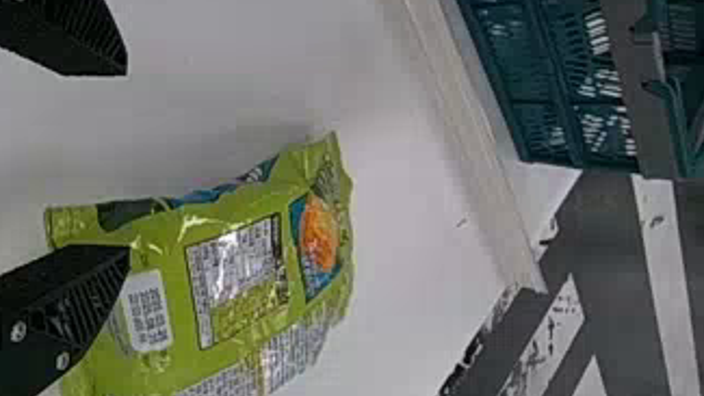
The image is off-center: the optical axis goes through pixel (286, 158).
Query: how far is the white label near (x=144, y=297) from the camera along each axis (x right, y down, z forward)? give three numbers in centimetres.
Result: (-7.4, 7.2, 24.2)
